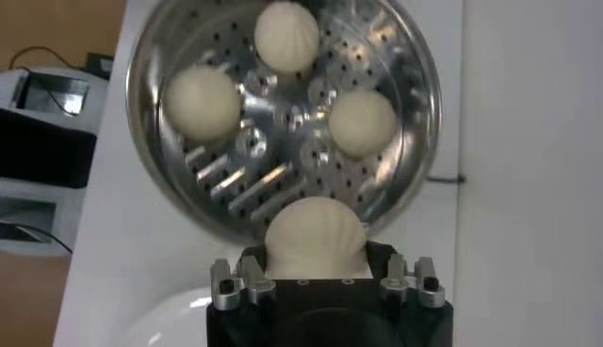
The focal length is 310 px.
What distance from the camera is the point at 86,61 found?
3.712 ft

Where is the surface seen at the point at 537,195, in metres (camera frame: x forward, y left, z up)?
(0.474, -0.360, -0.025)

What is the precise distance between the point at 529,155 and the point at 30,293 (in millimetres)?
1458

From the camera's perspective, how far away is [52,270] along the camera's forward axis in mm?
1059

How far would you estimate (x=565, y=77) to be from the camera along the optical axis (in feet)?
1.520

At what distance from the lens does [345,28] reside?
376 mm

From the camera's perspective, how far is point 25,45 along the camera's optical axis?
1163mm

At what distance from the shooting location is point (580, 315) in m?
0.459

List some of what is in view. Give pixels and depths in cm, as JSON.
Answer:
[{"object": "tray", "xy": [284, 178], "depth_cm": 34.8}]

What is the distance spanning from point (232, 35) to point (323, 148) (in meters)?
0.170

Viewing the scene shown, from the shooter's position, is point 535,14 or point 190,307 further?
point 535,14

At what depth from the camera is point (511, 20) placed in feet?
1.634

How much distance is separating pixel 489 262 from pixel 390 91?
31.5cm

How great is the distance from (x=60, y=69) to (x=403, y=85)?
3.588ft

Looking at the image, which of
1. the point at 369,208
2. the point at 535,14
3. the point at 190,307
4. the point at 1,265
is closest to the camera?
the point at 369,208

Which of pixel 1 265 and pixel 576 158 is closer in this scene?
pixel 576 158

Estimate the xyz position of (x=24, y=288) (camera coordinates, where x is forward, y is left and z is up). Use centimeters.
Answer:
(104.2, 94.8, -36.7)

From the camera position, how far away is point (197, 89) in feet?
0.981
